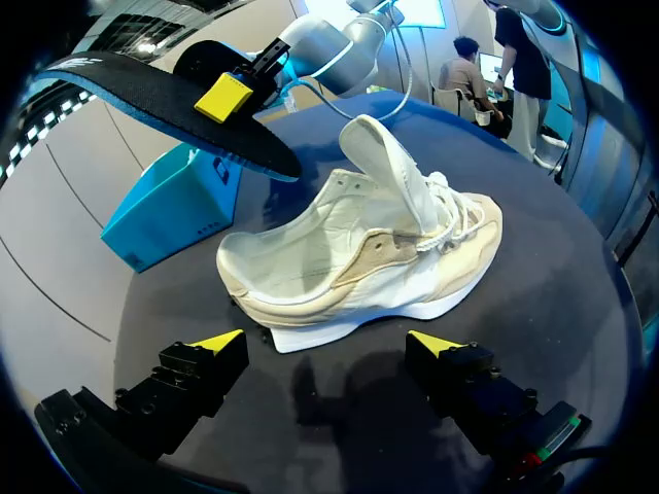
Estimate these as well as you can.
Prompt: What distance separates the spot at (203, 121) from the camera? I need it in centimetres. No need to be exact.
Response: Maybe 8 centimetres.

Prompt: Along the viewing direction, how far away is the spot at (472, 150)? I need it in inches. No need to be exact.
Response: It's 14 inches away.

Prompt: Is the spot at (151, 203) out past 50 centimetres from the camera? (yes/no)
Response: no

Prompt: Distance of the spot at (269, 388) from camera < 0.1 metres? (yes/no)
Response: no

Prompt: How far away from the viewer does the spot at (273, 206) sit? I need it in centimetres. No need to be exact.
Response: Around 37 centimetres.

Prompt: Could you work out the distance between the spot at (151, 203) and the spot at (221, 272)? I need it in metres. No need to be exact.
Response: Somewhere around 0.28 metres.

